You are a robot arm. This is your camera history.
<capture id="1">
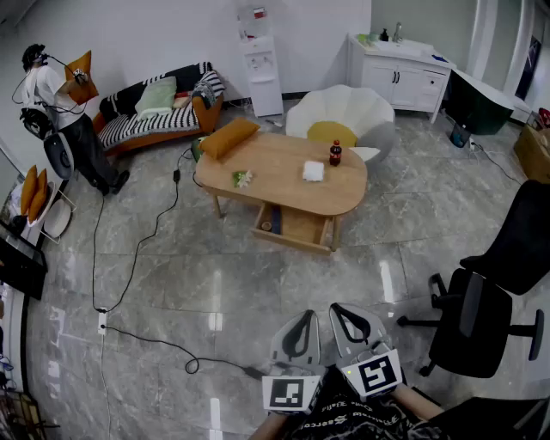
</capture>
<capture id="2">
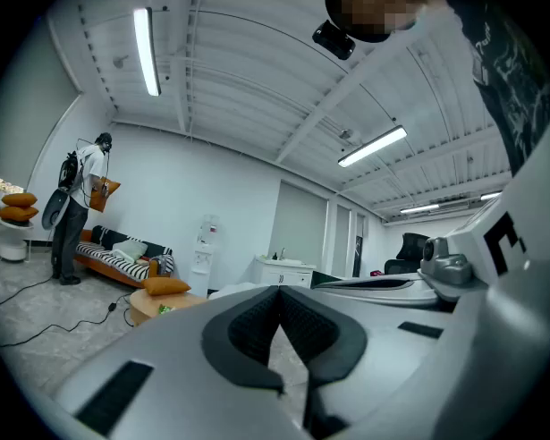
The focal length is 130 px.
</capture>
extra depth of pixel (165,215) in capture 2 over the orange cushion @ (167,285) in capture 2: 3.5 feet.
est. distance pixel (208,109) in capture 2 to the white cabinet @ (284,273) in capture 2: 9.5 feet.
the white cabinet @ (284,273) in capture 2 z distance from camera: 6.7 feet.
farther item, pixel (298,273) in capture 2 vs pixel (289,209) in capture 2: Pixel (289,209) in capture 2.
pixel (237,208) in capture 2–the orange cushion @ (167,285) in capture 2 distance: 5.6 feet.
